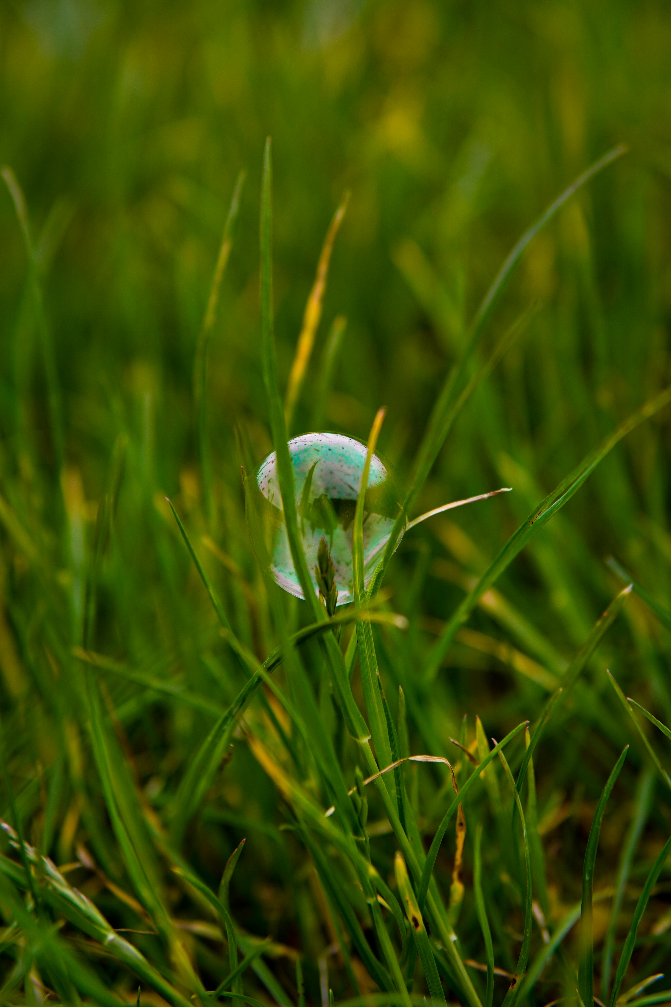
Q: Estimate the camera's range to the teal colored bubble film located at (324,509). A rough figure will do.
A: roughly 24 centimetres
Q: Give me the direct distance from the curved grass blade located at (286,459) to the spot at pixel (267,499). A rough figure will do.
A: roughly 2 centimetres
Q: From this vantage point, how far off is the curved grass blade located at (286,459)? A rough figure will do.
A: roughly 22 centimetres
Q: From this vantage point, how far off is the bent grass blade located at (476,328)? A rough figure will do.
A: roughly 26 centimetres
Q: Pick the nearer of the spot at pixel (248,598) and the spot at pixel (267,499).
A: the spot at pixel (267,499)
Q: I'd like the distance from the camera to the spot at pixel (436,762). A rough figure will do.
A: roughly 30 centimetres
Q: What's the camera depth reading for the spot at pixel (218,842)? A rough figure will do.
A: roughly 30 centimetres
